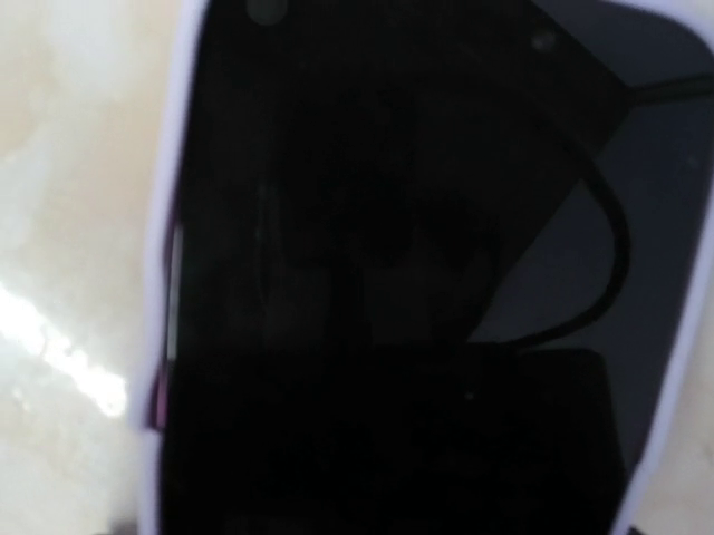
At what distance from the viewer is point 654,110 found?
0.236ft

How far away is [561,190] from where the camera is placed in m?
0.074

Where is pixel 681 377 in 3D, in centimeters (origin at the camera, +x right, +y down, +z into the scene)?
(5.5, 1.8, 8.6)

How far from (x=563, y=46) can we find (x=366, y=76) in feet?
0.087

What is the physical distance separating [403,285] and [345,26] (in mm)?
35

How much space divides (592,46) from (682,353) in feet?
0.163

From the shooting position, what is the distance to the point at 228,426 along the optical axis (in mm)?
80

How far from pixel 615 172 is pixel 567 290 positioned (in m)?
0.018

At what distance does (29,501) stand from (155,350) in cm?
4.2

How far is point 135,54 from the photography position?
73 millimetres

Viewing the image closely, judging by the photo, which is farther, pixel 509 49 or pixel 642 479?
pixel 642 479

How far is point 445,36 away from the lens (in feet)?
0.227

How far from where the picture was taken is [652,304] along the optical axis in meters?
0.078

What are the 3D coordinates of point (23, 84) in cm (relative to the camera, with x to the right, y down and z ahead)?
(-4.7, -2.7, 7.3)

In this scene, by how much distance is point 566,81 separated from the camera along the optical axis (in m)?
0.071

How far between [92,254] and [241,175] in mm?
26

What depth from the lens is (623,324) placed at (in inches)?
3.08

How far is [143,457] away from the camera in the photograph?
85mm

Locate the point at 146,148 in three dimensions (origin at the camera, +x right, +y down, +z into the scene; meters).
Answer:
(-0.029, -0.017, 0.076)
